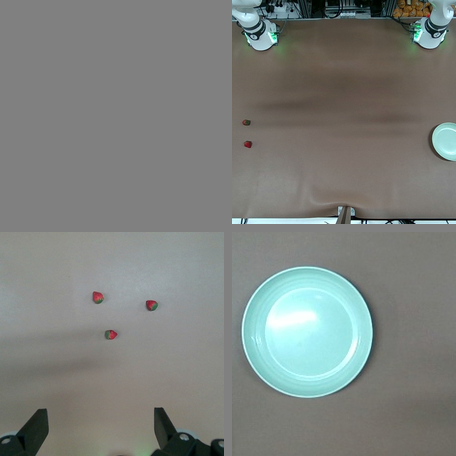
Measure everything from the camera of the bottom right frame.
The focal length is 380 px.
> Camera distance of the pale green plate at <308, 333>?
Close to 58.5 centimetres.
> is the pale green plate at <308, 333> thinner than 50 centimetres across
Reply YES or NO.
YES
